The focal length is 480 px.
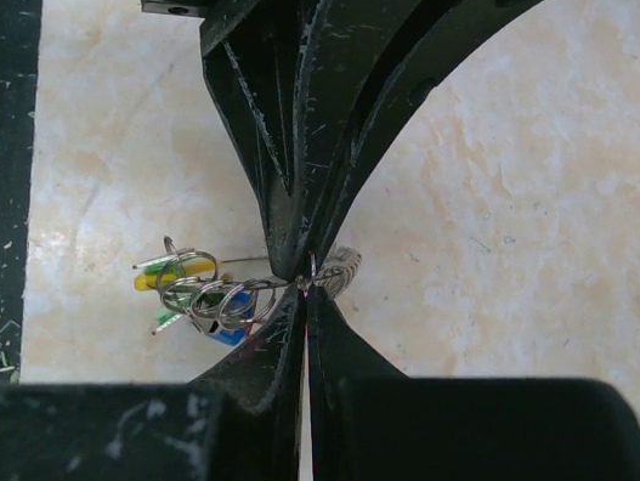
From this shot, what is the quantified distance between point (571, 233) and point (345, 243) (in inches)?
7.44

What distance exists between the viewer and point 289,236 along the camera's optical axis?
149 millimetres

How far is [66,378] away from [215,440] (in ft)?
0.855

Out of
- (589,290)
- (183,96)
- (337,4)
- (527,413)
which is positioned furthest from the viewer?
(589,290)

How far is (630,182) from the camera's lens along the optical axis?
1.283 ft

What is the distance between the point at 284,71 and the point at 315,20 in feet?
0.152

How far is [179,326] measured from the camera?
0.889 ft

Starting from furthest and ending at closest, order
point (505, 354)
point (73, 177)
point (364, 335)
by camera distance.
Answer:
1. point (505, 354)
2. point (364, 335)
3. point (73, 177)

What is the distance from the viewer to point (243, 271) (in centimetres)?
28.4

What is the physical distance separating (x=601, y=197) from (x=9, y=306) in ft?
1.382

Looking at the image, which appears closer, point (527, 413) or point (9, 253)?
point (527, 413)

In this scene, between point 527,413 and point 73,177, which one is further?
point 73,177

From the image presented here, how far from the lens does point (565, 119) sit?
37.3 centimetres

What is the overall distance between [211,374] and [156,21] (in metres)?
0.262

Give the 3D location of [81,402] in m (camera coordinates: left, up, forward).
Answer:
(0.017, -0.011, 0.033)

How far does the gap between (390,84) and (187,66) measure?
0.679 feet

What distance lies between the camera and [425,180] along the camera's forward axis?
329 millimetres

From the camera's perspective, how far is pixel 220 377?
8.0cm

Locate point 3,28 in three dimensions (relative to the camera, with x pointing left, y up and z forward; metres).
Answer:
(0.180, 0.120, 0.265)

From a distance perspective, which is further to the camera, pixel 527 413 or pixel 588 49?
pixel 588 49

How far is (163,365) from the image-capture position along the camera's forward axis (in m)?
0.267

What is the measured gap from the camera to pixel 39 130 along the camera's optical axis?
0.841 feet

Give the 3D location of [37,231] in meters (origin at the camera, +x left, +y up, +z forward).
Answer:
(0.151, 0.005, 0.252)
